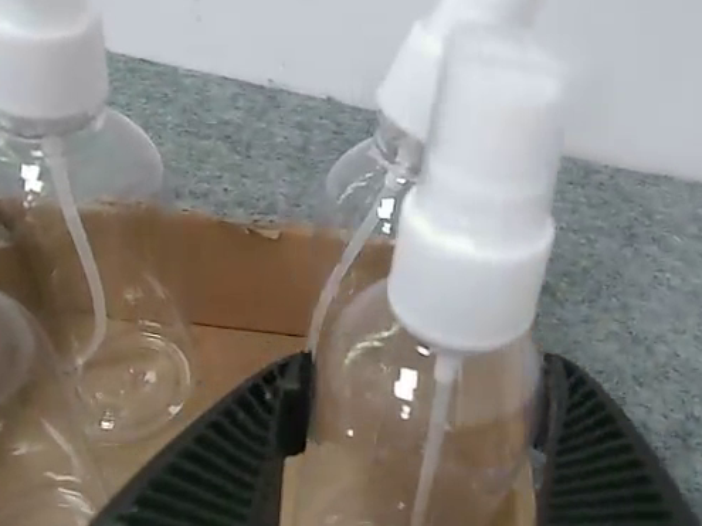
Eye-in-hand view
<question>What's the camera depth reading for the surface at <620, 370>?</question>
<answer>~24.6 centimetres</answer>
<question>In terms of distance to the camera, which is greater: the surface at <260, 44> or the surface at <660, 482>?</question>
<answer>The surface at <260, 44></answer>
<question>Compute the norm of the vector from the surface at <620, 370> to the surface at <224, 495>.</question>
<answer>~19.8 centimetres</answer>
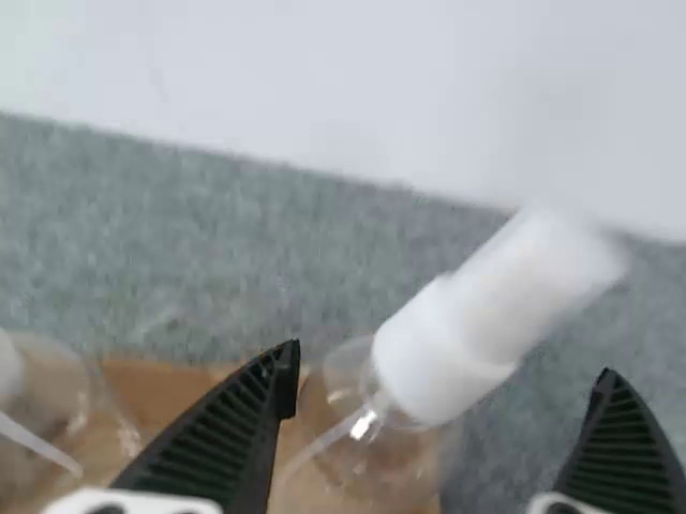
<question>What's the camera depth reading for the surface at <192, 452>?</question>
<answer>~8.7 centimetres</answer>
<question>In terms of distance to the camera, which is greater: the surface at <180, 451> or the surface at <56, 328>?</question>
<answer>The surface at <56, 328></answer>
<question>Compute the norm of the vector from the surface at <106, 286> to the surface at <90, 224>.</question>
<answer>~5.0 centimetres</answer>
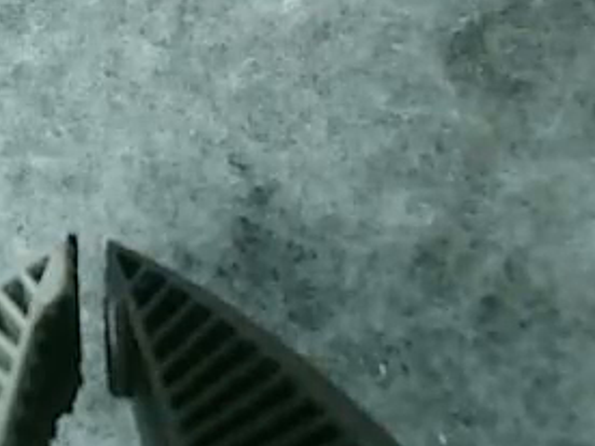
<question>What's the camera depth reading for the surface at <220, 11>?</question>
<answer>~17.2 centimetres</answer>
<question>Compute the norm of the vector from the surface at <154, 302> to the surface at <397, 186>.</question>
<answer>~6.2 centimetres</answer>
